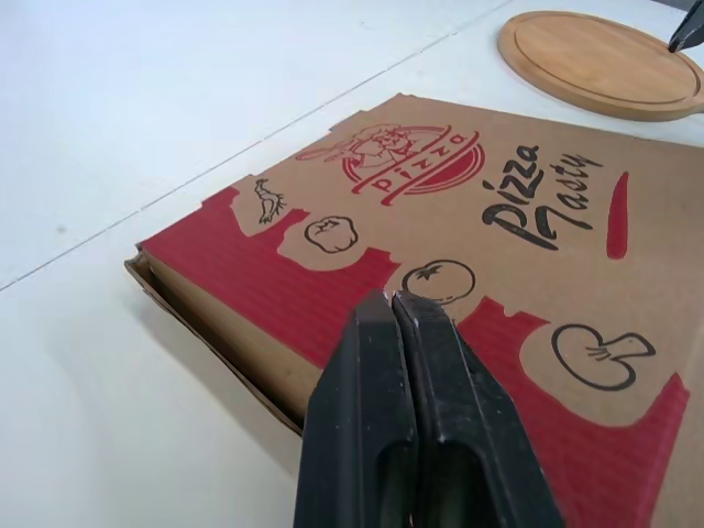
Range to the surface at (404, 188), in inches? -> 7.3 in
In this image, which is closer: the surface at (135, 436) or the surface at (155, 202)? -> The surface at (135, 436)
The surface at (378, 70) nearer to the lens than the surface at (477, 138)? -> No
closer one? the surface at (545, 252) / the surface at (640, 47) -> The surface at (545, 252)
